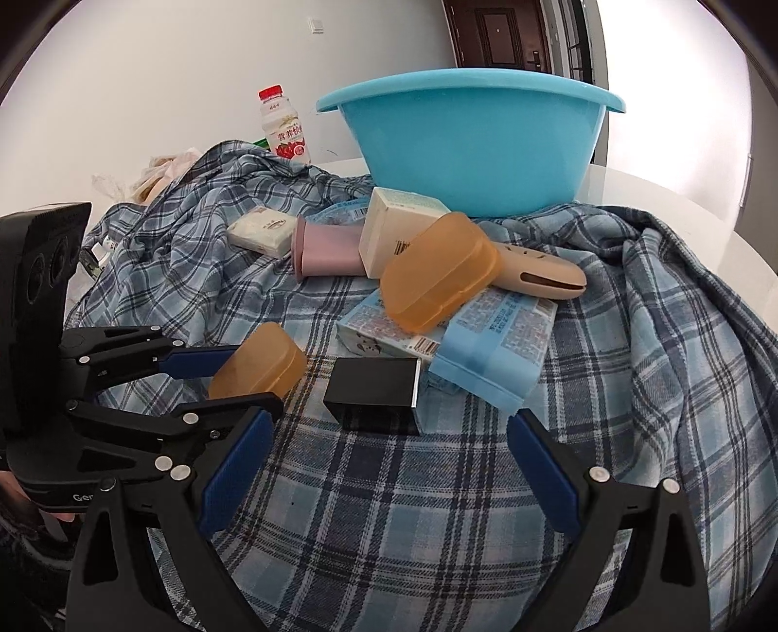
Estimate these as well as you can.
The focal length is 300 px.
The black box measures four centimetres across.
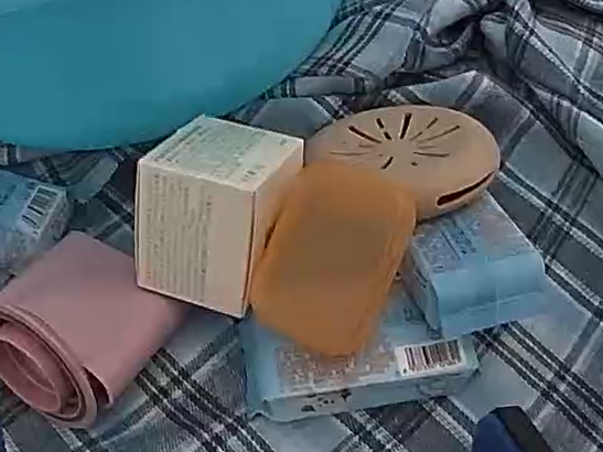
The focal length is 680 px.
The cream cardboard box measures five centimetres across.
